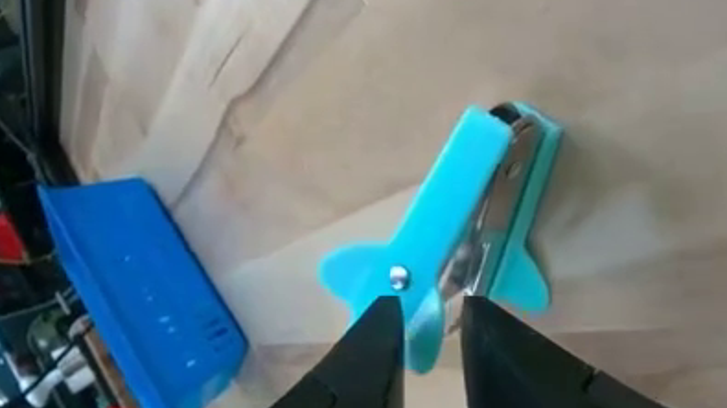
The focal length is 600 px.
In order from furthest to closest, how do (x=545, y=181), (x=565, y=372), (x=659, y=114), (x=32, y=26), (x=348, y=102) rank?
(x=32, y=26), (x=348, y=102), (x=545, y=181), (x=659, y=114), (x=565, y=372)

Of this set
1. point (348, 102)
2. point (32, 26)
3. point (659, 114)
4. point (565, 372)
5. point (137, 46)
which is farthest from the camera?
point (32, 26)

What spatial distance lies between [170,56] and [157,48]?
0.044 ft

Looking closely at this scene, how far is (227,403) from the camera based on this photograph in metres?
0.457

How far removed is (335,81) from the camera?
0.186m

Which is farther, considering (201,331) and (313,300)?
(201,331)

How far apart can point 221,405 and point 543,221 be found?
1.338 feet

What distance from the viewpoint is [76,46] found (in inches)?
15.34

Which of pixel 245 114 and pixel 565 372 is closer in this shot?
pixel 565 372

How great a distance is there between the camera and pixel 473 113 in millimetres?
113

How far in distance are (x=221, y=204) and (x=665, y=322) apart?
0.219 meters

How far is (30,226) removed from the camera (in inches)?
152.11

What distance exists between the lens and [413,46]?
153mm

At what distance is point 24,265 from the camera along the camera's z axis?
3.853m

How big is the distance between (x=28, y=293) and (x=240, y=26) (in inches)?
165.71

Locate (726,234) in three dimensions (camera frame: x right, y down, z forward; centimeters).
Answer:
(6.3, 0.5, 10.1)

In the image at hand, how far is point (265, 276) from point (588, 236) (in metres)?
0.186

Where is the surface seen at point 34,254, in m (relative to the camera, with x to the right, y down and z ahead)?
(-2.088, 0.324, 3.860)

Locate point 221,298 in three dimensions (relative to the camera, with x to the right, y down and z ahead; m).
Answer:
(-0.082, 0.055, 0.352)

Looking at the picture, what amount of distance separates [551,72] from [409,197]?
0.206ft

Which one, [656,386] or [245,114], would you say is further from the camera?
[245,114]

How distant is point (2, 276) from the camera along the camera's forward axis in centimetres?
379.6

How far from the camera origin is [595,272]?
0.418ft
